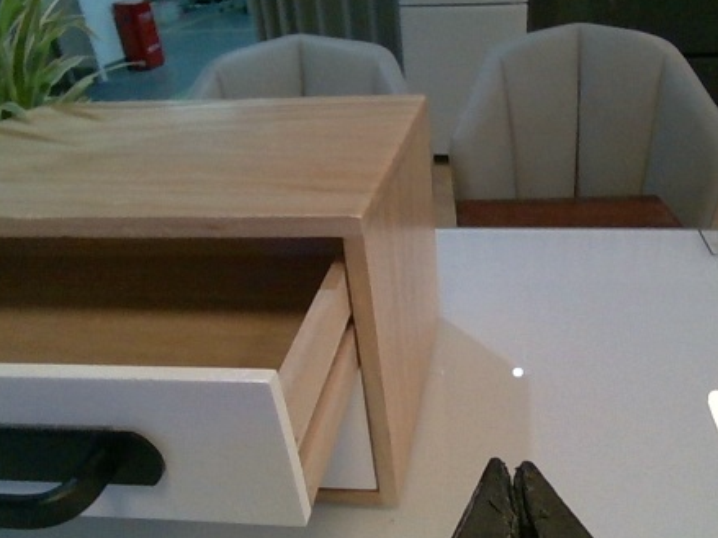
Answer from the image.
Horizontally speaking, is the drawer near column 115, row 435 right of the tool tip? no
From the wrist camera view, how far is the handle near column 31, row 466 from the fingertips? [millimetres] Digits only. 243
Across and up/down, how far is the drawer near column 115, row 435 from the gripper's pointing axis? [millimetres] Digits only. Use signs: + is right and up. (-142, -91)
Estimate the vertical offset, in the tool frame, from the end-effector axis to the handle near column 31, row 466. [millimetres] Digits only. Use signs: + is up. -107
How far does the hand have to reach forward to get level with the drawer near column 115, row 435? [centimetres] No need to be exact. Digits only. 12
